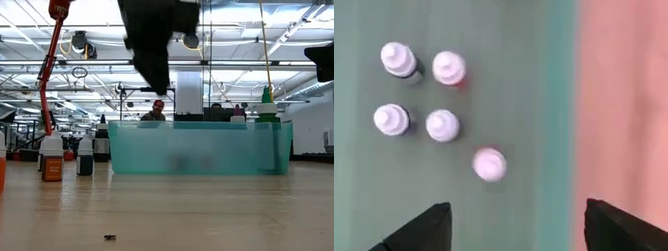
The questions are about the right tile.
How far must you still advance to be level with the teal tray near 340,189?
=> 4.1 inches.
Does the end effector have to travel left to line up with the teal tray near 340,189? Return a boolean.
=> True
